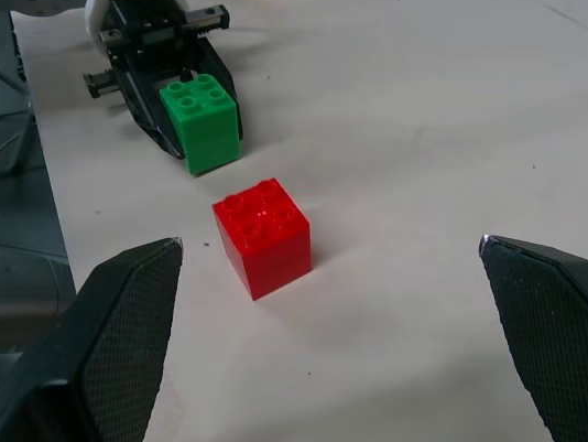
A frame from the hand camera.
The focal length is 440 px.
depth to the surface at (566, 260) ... 8 cm
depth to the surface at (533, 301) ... 8 cm
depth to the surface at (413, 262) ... 20 cm
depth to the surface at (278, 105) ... 28 cm
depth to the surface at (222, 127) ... 23 cm
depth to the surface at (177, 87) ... 23 cm
